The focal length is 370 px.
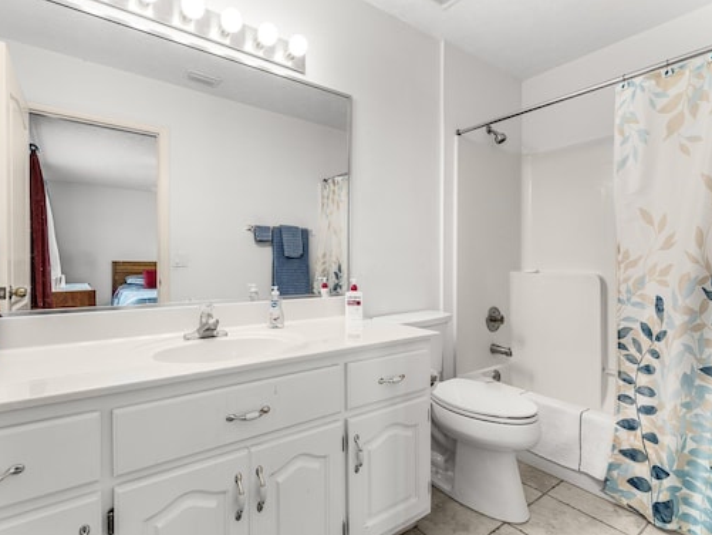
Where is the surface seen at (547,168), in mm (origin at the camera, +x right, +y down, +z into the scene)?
(1282, -666, 2636)

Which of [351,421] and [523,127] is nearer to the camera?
[351,421]

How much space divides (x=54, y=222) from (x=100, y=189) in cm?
17

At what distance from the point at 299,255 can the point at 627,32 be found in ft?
7.37

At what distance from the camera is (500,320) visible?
2522mm

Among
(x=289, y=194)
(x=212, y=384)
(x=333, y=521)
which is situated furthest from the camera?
(x=289, y=194)

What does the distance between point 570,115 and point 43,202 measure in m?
2.86

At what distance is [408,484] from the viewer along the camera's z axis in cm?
137

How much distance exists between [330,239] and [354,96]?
0.73 m

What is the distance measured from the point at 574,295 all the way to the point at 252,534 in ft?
7.18

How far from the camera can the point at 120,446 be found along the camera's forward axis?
783 millimetres

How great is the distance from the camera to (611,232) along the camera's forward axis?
2.34m

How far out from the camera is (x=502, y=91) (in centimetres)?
264

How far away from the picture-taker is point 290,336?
4.50 feet

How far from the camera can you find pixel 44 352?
1.03 m

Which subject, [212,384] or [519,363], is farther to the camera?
[519,363]

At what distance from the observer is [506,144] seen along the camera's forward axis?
2659 millimetres

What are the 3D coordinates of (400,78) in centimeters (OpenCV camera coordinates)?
(23, -101, 204)

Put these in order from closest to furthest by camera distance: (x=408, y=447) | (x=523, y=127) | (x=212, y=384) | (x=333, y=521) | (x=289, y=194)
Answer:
1. (x=212, y=384)
2. (x=333, y=521)
3. (x=408, y=447)
4. (x=289, y=194)
5. (x=523, y=127)

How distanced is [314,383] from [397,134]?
1445 mm

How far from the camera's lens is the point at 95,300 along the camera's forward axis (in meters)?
1.19

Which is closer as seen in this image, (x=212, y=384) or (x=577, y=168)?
(x=212, y=384)

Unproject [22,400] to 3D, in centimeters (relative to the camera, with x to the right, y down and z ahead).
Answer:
(-63, 25, 66)
